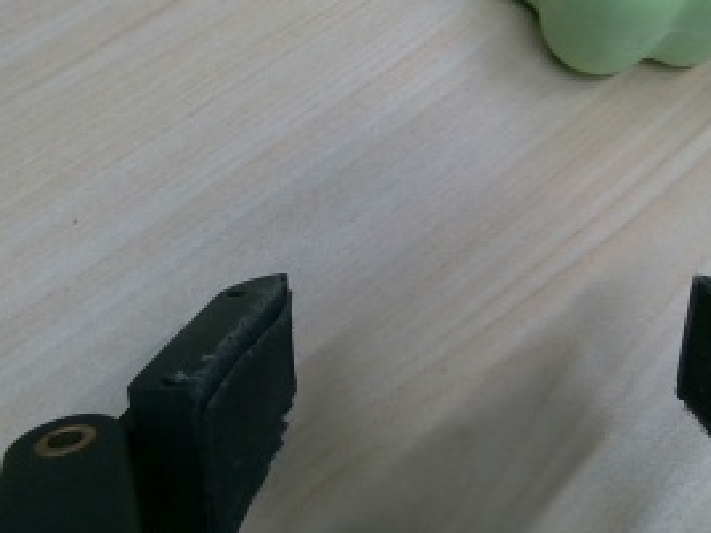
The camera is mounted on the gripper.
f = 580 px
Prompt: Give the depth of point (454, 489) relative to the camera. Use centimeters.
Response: 11.2 centimeters

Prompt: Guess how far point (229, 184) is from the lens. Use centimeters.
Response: 13.4 centimeters

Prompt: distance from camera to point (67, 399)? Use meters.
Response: 0.122 meters

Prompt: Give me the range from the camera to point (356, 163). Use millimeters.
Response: 134 millimeters

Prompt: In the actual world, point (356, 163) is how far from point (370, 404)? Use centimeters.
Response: 5.4 centimeters

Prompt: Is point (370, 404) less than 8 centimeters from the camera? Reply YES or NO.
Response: NO

